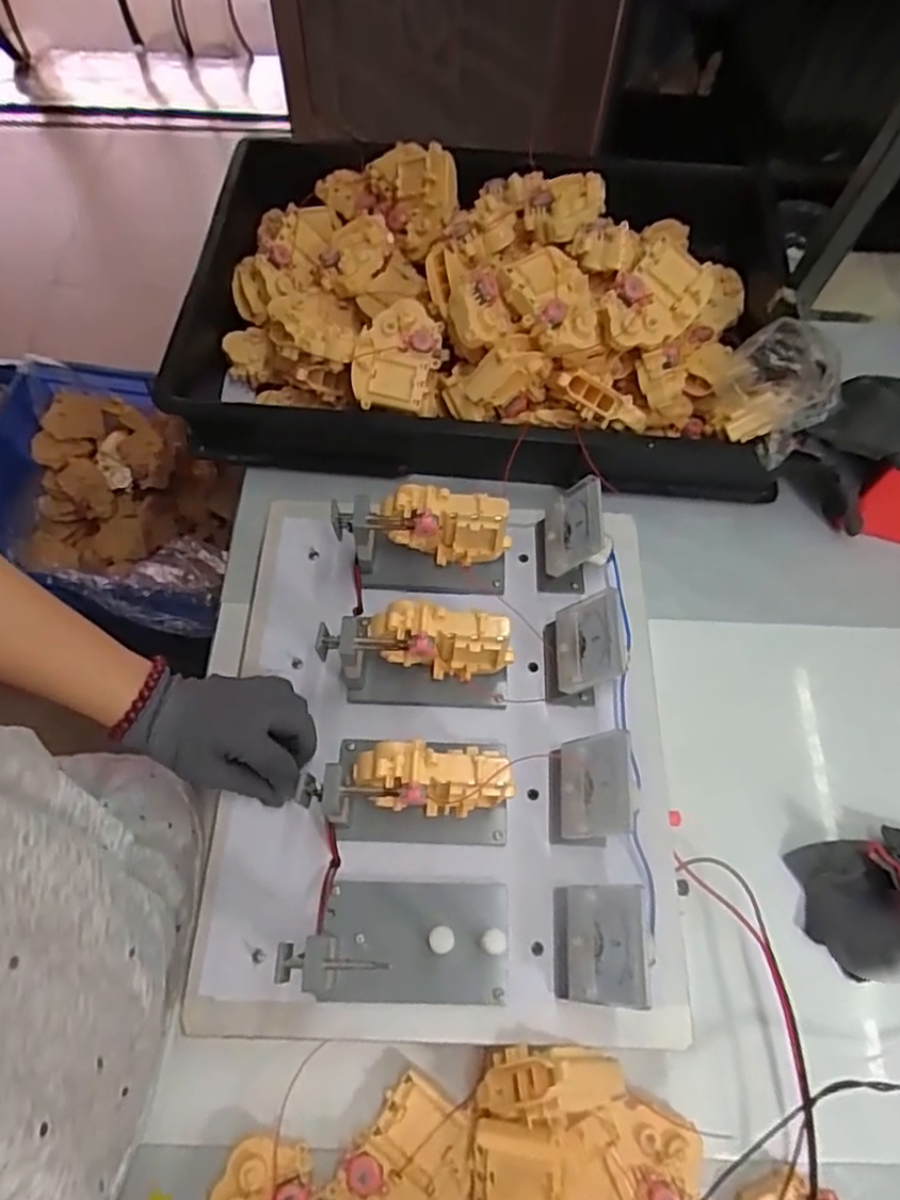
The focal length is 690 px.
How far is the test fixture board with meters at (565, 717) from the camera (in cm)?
48.4
